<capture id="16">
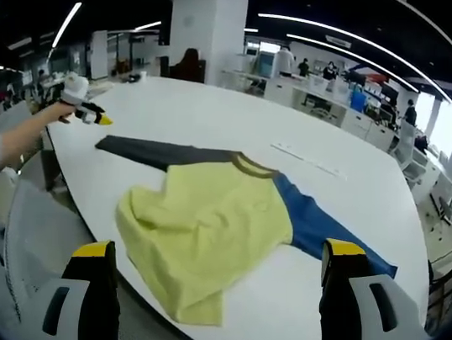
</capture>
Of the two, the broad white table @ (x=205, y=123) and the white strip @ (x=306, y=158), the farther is the broad white table.
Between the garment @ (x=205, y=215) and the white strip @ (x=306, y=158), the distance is 41.6 cm.
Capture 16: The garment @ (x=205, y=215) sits 33.9 cm from the camera.
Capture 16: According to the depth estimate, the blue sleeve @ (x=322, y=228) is 33.7 cm from the camera.
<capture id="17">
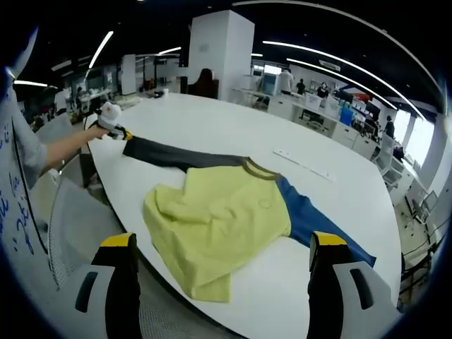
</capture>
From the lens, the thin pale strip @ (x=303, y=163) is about 55.4 cm away.
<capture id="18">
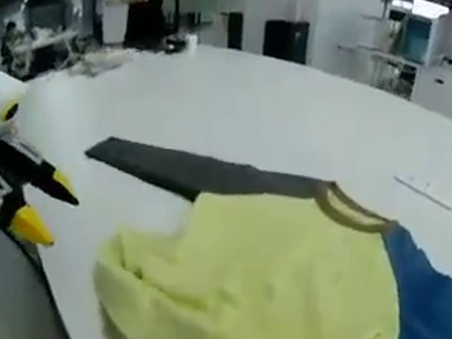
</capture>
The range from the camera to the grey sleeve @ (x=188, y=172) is 54.8 cm.
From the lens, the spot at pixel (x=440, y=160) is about 62.9 cm away.
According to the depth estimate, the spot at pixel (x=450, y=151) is 67.9 cm from the camera.
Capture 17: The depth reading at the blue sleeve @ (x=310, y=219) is 33.1 cm.
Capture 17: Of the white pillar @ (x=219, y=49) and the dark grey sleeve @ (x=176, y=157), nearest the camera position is the dark grey sleeve.
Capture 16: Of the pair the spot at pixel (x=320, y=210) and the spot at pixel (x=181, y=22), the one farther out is the spot at pixel (x=181, y=22).
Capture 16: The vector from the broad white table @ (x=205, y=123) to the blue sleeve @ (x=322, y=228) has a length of 56.3 cm.
